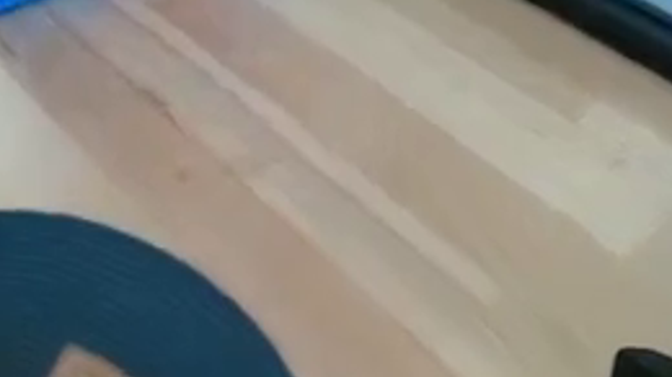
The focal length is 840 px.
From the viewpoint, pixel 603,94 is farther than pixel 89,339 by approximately 73 millimeters.
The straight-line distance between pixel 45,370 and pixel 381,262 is 165 millimeters.
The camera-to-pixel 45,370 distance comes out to 371 millimeters.
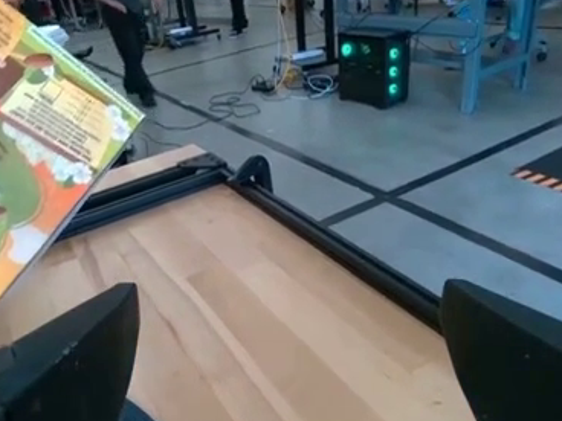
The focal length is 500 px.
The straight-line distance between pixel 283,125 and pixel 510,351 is 3549 millimeters.
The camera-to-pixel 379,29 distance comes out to 3681 millimeters.
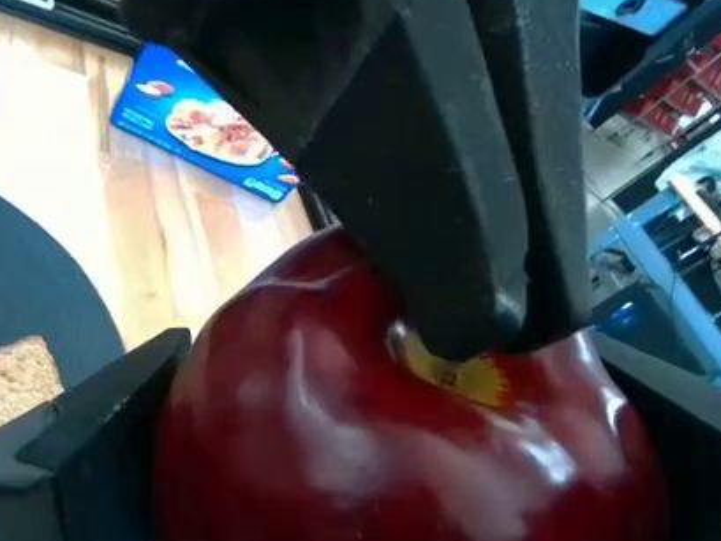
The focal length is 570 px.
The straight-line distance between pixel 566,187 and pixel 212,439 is 53 millimeters.
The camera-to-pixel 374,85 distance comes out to 68 millimeters.
